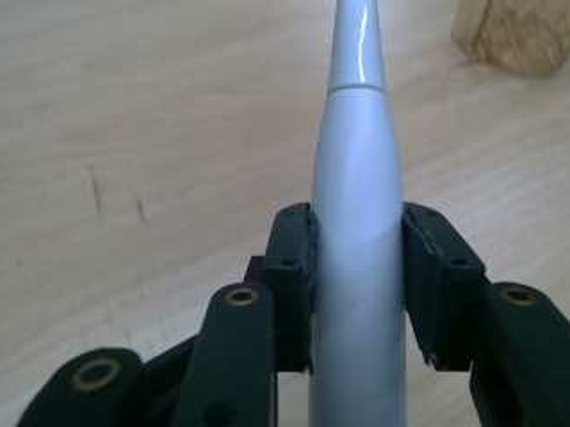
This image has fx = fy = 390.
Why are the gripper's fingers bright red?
The gripper's fingers are actually black, not red.
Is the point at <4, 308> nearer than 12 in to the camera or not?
Yep
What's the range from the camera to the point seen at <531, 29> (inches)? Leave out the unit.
8.9
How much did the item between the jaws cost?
I can't tell its price from the photo.
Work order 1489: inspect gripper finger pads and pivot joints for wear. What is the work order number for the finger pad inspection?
Work order 1489
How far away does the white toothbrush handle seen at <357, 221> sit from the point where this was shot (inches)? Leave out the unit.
3.5
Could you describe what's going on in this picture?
A two-fingered gripper is closed around a smooth, pale, upright object that narrows toward its top. Behind it is a light wood-grain surface with a few dark marks, and part of a yellowish-brown object shows in the top right corner.
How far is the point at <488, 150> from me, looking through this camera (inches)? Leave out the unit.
9.1
